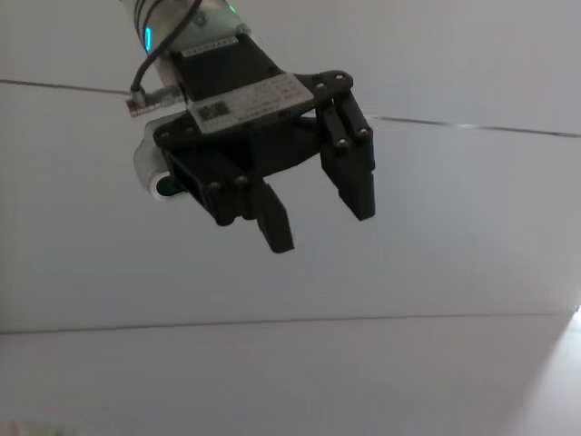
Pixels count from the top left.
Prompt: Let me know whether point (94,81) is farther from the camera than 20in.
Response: yes

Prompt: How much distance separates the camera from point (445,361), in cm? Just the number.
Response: 89.2

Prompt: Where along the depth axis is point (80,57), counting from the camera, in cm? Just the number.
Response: 68.1

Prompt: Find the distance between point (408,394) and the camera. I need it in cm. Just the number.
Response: 79.7

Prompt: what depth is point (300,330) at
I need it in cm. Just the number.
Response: 90.4

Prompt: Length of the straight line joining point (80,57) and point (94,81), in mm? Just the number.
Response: 32

